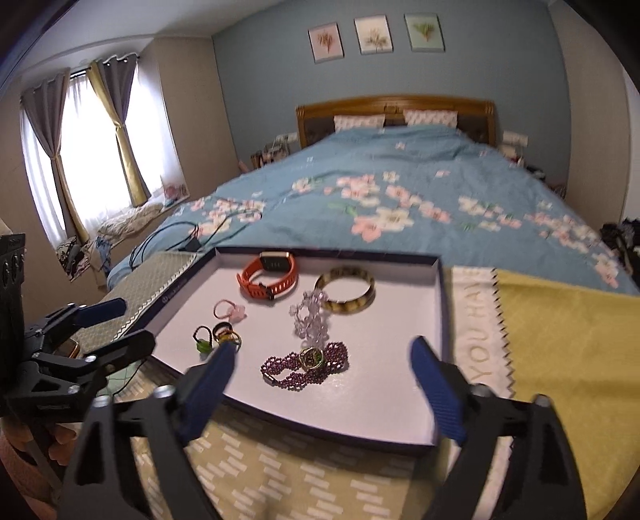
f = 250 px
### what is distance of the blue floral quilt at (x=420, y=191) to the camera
28.2in

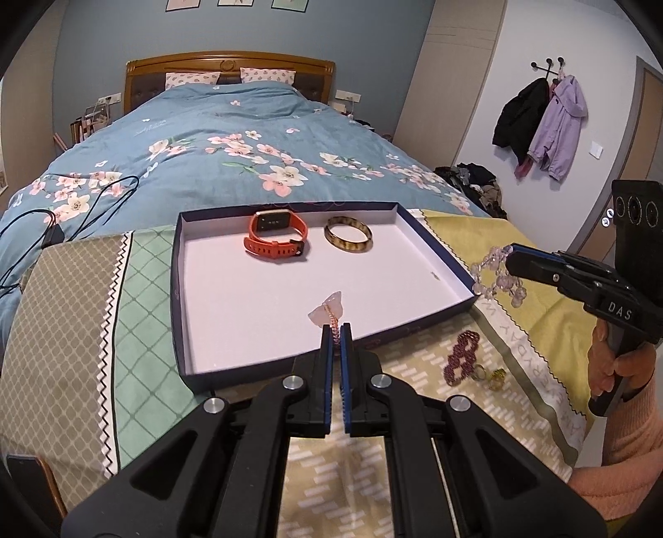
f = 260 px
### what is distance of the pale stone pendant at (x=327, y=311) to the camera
5.5in

